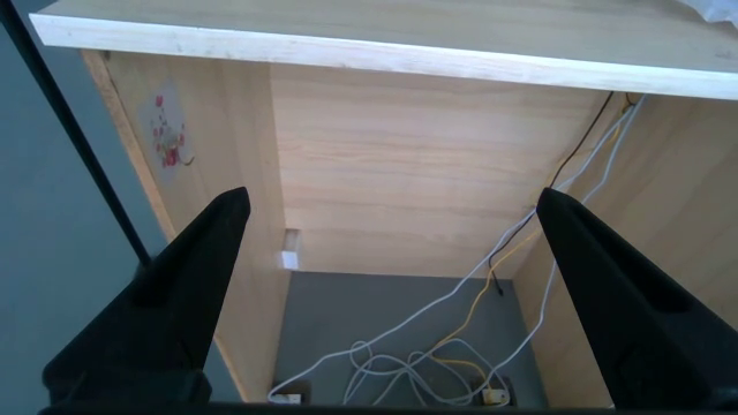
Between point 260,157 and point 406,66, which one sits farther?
point 260,157

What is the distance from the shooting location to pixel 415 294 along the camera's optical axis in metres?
1.191

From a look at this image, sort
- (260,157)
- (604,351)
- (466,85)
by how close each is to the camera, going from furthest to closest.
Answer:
(466,85) > (260,157) > (604,351)

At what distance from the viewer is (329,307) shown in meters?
1.140

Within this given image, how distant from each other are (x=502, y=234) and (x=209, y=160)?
0.880 meters

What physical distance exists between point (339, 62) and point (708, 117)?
0.710m

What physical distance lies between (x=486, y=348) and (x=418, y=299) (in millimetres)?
237

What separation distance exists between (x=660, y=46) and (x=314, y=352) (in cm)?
99.9

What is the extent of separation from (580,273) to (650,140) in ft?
2.648

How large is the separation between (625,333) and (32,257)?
1271mm

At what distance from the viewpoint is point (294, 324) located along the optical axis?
1097mm

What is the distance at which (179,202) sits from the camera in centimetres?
36.5

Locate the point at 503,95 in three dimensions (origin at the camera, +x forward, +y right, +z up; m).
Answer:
(0.791, 0.271, 0.247)

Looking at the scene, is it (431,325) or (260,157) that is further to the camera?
(431,325)

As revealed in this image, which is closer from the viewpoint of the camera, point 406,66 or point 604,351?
point 604,351

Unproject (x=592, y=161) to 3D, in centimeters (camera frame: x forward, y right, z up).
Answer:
(88.4, 50.8, 12.2)

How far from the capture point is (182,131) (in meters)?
0.363

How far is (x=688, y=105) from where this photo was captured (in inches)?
26.31

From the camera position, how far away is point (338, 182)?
948 mm

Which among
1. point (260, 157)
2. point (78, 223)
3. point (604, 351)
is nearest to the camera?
point (604, 351)

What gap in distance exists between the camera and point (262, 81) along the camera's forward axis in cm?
69.4

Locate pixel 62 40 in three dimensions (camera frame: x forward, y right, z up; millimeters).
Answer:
(215, -174, 98)

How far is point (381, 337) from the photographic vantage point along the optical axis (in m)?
1.097
